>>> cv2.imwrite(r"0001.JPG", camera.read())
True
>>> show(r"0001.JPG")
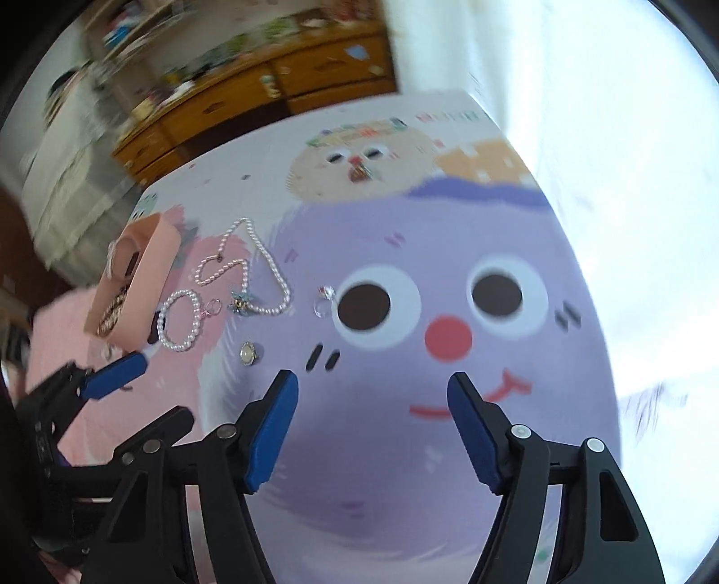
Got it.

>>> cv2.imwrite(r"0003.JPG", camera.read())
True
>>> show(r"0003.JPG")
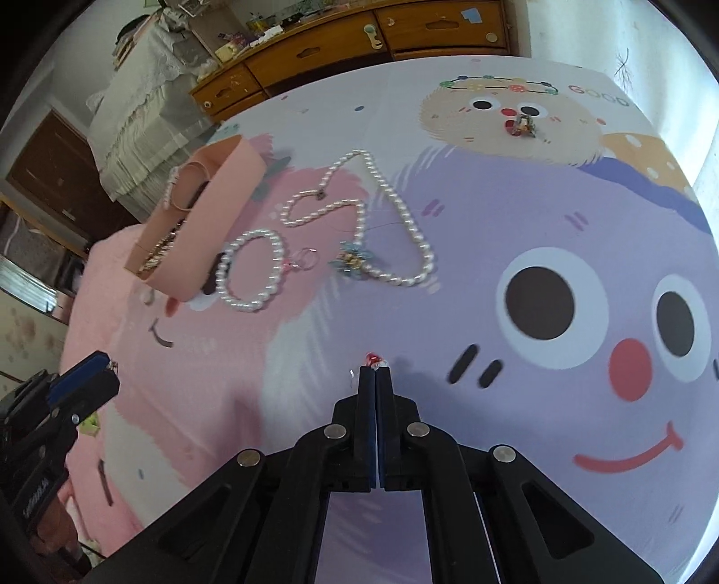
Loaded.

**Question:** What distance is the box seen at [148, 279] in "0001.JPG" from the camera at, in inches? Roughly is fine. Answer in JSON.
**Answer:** {"result_in": 10}

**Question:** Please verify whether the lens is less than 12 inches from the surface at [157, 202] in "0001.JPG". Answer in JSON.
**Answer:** {"result": false}

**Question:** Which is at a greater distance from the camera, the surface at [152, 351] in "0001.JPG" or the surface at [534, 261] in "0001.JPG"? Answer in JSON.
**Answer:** {"result": "surface at [152, 351] in \"0001.JPG\""}

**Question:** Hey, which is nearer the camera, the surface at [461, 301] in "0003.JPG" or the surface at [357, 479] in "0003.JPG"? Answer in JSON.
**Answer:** {"result": "surface at [357, 479] in \"0003.JPG\""}

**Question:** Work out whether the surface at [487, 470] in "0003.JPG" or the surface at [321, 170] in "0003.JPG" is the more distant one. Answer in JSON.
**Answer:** {"result": "surface at [321, 170] in \"0003.JPG\""}

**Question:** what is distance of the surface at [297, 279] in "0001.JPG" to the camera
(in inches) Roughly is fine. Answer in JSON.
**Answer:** {"result_in": 9}

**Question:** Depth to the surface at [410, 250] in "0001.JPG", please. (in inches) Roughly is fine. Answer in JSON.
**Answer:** {"result_in": 9}

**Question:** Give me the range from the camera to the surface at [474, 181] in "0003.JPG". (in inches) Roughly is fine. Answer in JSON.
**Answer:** {"result_in": 6}

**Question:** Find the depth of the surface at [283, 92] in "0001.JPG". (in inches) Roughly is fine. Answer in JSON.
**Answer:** {"result_in": 26}

